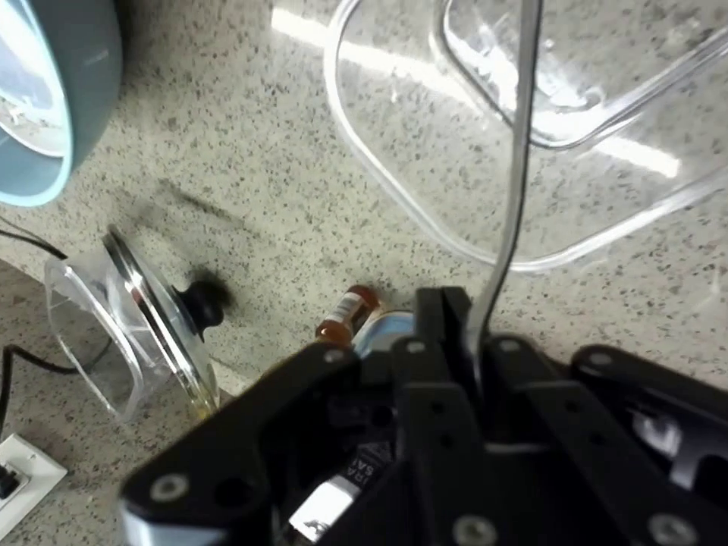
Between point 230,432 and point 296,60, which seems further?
point 296,60

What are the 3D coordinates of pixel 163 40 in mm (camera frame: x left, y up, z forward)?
(129, 150, 353)

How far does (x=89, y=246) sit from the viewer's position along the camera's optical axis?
55.2 cm

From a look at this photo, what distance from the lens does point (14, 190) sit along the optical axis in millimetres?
369

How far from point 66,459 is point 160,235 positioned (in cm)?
23.4

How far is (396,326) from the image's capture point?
145 millimetres

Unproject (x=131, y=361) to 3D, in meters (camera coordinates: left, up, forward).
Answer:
(0.173, -0.066, 0.407)

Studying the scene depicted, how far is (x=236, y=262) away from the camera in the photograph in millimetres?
453

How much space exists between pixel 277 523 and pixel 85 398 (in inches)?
21.36

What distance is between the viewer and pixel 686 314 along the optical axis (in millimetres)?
301

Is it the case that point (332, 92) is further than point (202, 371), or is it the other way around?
point (202, 371)

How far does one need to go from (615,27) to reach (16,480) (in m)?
0.56

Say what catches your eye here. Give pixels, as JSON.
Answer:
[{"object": "glass lid", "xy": [167, 318]}, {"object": "spoon", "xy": [518, 166]}]

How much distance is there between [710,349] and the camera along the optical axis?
1.006 ft

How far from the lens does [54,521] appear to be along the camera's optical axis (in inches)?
18.63

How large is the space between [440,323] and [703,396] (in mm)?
58

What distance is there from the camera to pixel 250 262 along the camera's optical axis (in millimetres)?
444

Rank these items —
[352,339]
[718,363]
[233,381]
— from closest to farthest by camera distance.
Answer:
1. [718,363]
2. [352,339]
3. [233,381]
